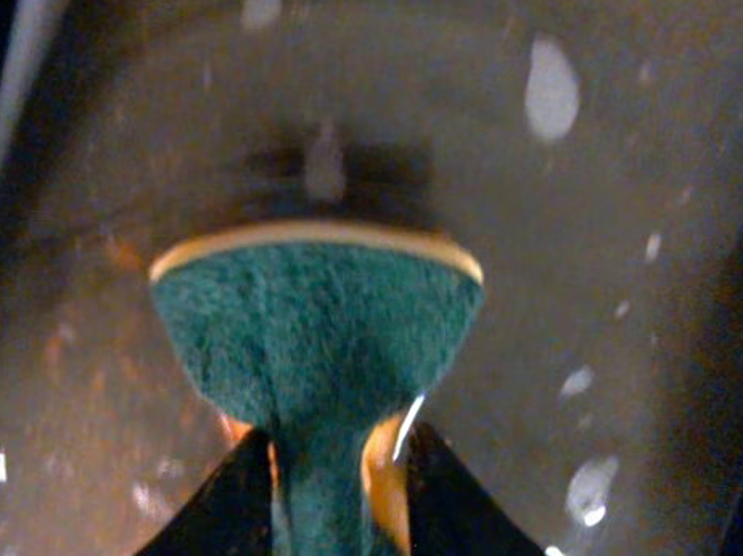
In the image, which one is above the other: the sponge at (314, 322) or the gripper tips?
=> the sponge at (314, 322)
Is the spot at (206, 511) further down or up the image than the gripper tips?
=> down
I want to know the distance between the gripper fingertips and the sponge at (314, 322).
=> 2.7 cm
